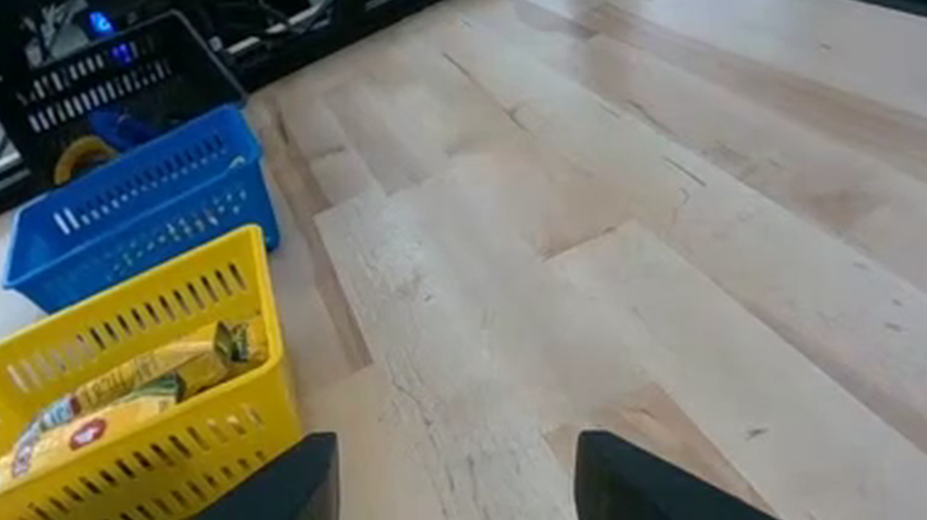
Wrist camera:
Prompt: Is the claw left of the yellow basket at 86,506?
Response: Nope.

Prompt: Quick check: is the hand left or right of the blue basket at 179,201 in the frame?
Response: right

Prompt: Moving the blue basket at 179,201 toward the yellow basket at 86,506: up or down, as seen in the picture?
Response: down

